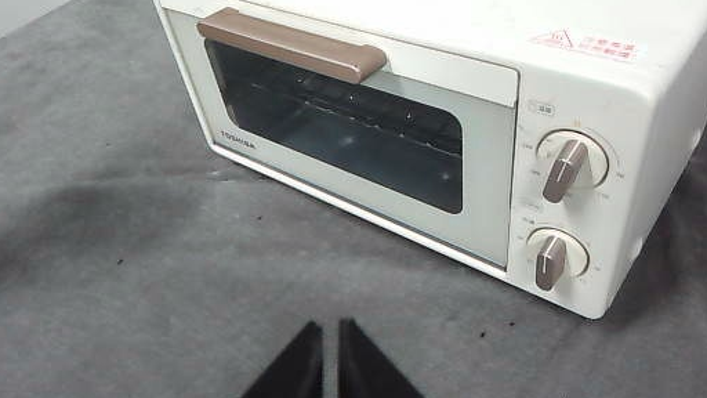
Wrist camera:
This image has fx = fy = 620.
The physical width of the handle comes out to 2.4 cm.
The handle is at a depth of 36.5 cm.
